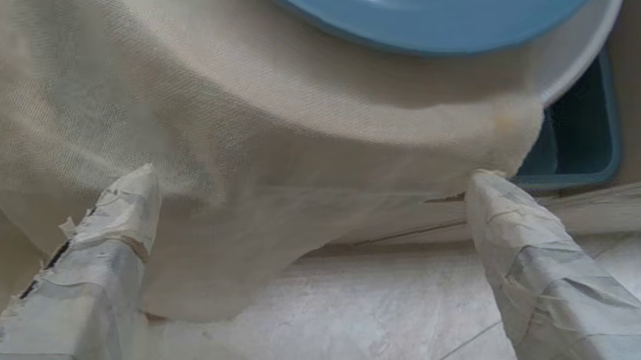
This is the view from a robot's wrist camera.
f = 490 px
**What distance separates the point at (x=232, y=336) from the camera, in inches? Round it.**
24 inches

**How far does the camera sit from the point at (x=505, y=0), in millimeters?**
200 millimeters

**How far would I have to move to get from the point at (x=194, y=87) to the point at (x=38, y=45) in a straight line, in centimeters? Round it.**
5 centimeters

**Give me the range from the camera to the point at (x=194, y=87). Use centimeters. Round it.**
17 centimeters

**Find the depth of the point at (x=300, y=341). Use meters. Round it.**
0.64 meters

